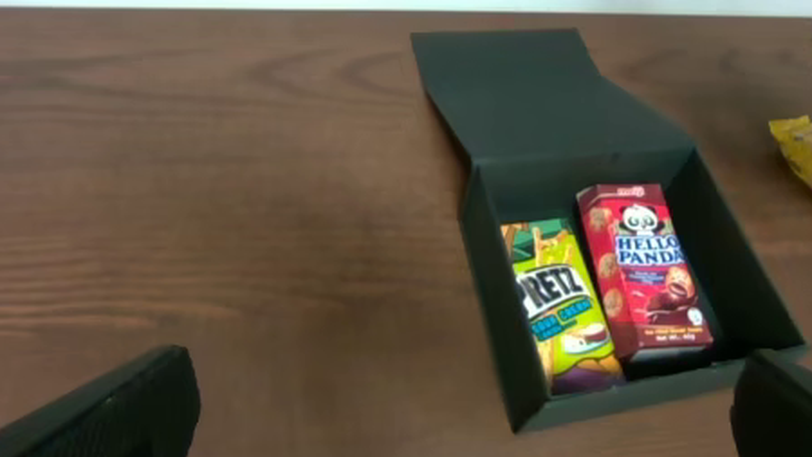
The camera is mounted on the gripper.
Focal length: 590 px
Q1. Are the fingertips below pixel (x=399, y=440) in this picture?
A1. No.

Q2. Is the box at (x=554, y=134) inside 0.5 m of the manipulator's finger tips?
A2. Yes.

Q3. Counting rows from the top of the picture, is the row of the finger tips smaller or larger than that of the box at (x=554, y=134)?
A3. Larger.

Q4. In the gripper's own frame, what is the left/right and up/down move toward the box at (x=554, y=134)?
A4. 0.079 m right, 0.118 m down.

